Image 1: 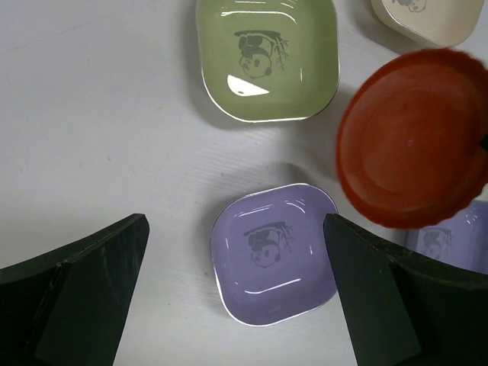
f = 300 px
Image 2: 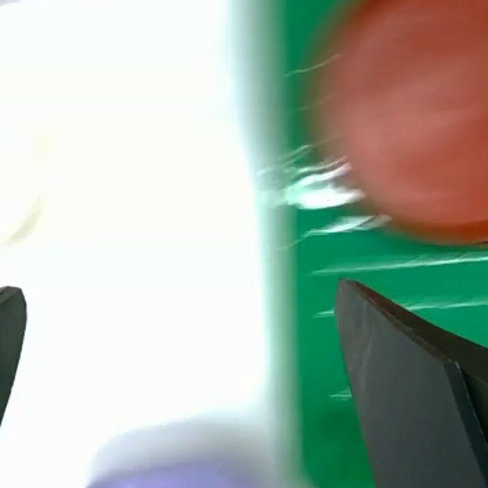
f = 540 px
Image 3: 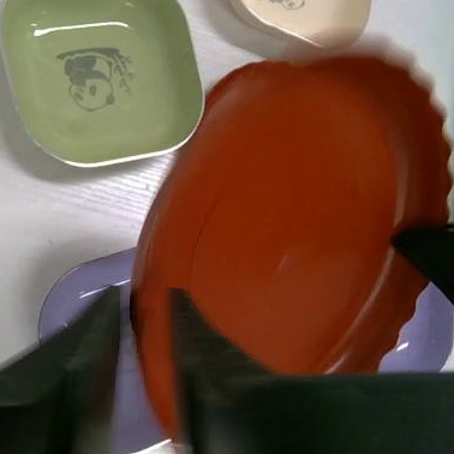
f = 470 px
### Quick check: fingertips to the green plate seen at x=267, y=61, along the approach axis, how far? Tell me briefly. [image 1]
Close to 22.2 cm.

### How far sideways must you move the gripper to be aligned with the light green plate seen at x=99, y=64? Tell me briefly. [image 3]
About 4.3 cm to the left, I think.

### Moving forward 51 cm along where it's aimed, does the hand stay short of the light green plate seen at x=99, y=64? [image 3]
no

